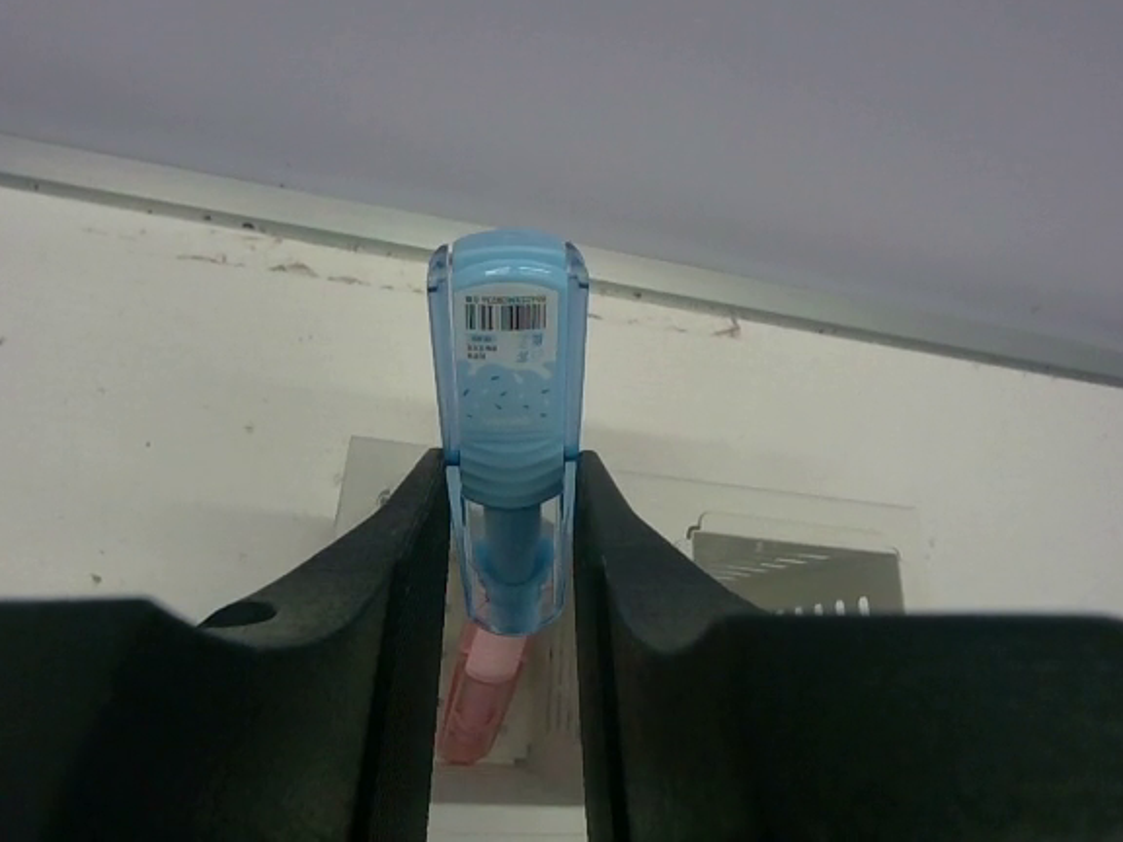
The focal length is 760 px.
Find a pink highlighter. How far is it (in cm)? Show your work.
Position in the image: (492, 657)
Opposite edges: (451, 690), (508, 704)
Span in the image = sqrt((508 - 451)^2 + (704 - 690)^2) = 59 px
Actual span: about 1.5 cm
Distance from the camera = focal length * actual span / span in the image = 760 * 1.5 / 59 = 19.3 cm
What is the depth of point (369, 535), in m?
0.105
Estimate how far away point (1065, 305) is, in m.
0.486
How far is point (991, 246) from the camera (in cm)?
42.9
